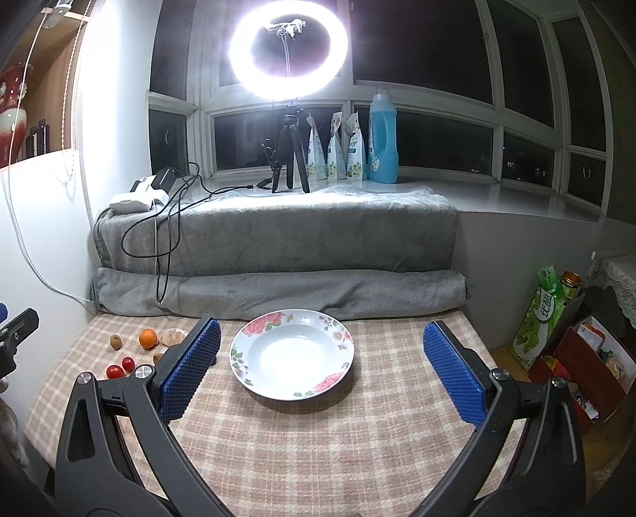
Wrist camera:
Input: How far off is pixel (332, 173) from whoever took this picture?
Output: 30.3 in.
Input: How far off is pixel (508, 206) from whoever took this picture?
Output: 19.2 in.
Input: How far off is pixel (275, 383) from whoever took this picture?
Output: 11.7 in.
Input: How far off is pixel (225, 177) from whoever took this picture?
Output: 43.8 in.
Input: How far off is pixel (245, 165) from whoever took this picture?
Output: 45.3 in.
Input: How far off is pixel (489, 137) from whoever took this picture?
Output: 40.6 in.
